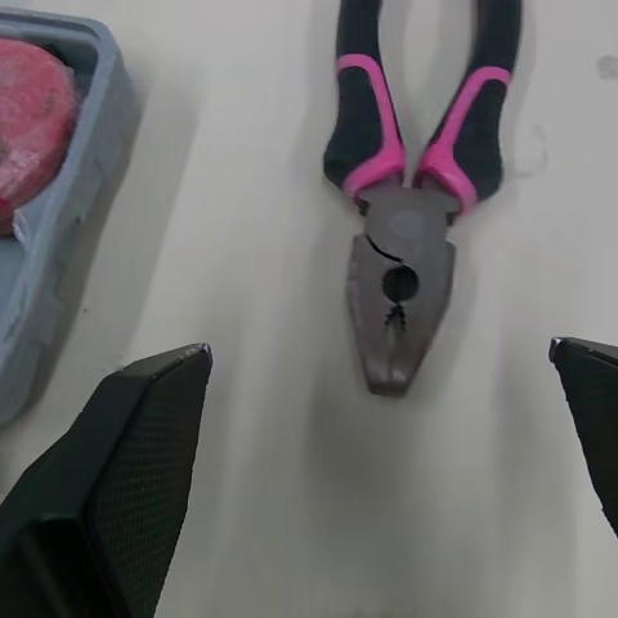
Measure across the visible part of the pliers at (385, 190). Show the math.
Physical span ≈ 4.0 cm
Endpoints: (335, 185), (478, 200)
Apparent span = √((478 - 335)² + (200 - 185)²) = 144 px
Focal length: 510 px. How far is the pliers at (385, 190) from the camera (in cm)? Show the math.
Depth = focal length × physical span / apparent span = 510 × 4.0 / 144 = 14.2 cm
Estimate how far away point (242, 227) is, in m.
0.149
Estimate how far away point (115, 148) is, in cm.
15.0
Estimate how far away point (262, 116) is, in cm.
16.1
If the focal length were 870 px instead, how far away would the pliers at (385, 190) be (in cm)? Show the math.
Depth = focal length × physical span / apparent span = 870 × 4.0 / 144 = 24.2 cm
